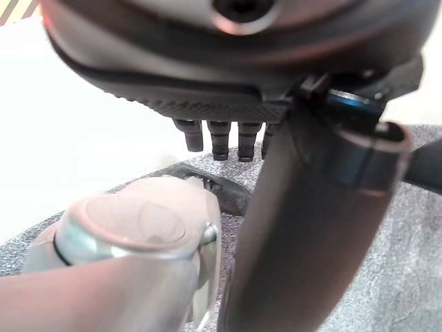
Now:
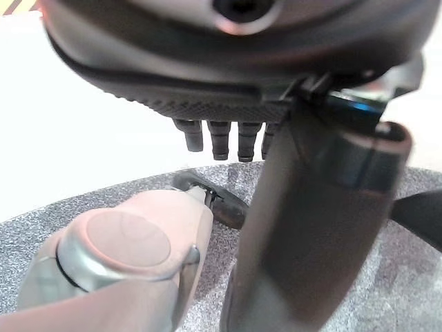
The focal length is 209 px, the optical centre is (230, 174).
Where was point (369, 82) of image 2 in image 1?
on the gripper
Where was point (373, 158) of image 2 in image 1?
on the gripper
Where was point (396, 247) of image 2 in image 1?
[406, 208]
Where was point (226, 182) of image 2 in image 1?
[222, 169]
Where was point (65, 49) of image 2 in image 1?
on the gripper
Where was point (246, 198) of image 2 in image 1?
[245, 182]
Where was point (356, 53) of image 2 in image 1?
on the gripper
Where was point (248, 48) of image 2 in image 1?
on the gripper
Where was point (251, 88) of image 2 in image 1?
on the gripper
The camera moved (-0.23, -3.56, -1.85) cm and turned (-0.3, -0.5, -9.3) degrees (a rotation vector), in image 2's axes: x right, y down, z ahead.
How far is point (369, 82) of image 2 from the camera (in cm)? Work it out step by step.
Match in image 1: it moves with the camera, so can't triangulate
Estimated depth ~ 5.7 cm
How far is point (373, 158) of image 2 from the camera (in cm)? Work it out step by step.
Match in image 1: it moves with the camera, so can't triangulate
Estimated depth ~ 5.1 cm
